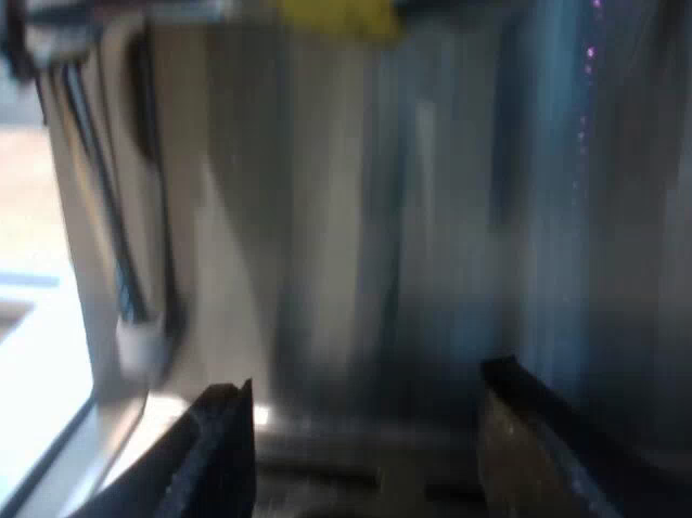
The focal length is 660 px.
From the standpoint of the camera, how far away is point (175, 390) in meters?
0.209

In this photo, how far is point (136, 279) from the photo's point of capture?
18.7 cm

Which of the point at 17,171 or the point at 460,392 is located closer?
the point at 460,392

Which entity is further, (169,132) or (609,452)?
(169,132)

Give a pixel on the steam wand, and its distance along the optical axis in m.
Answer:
(135, 313), 0.190 m

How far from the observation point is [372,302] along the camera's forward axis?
0.591 ft

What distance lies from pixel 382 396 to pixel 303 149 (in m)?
0.077

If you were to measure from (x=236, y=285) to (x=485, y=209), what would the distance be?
7.2 cm

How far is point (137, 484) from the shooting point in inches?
3.28

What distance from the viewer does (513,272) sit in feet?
0.552

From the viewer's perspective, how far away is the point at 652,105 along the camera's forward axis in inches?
5.70

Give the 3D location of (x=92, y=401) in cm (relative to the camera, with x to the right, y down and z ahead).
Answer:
(-8.6, 4.9, 22.9)

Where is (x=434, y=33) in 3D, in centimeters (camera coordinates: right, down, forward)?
(1.9, -4.9, 14.6)

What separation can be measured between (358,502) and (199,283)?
0.075 m

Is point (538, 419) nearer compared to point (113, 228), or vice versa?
point (538, 419)

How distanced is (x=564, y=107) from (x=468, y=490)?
10.4cm

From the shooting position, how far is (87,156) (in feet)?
0.554

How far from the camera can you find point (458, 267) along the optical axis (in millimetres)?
170
